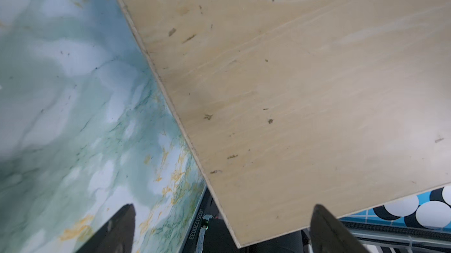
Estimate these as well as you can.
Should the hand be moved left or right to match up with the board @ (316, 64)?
right
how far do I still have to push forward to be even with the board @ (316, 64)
2.4 in
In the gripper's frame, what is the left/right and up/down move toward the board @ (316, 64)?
2.3 in to the right, 1.8 in up
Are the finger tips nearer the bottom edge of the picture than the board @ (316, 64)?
yes
